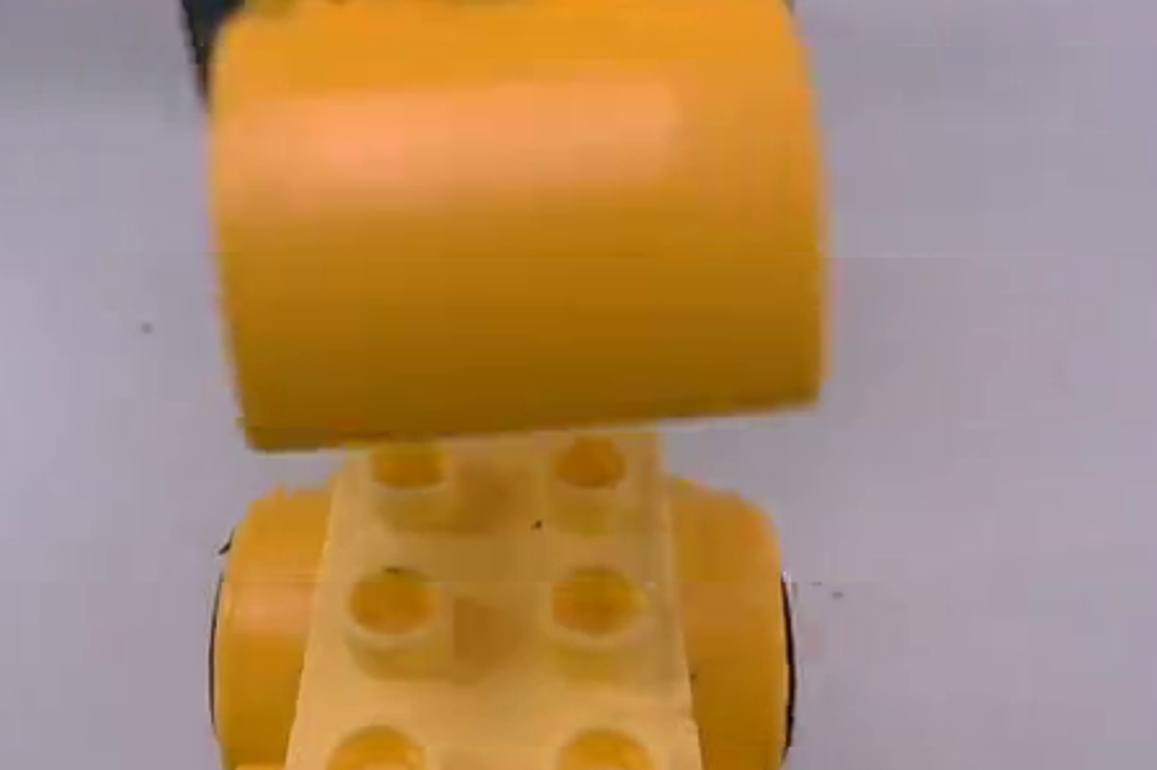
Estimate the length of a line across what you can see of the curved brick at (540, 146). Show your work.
Physical span ≈ 3.1 cm
Opposite edges: (210, 174), (816, 124)
Apparent span = √((816 - 210)² + (174 - 124)²) = 608 px
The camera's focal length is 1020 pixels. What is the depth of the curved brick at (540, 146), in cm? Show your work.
Depth = focal length × physical span / apparent span = 1020 × 3.1 / 608 = 5.2 cm
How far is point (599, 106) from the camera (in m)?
0.05
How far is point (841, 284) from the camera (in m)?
0.18
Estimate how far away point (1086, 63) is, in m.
0.25
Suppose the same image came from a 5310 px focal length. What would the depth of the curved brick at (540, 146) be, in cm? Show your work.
Depth = focal length × physical span / apparent span = 5310 × 3.1 / 608 = 27.1 cm
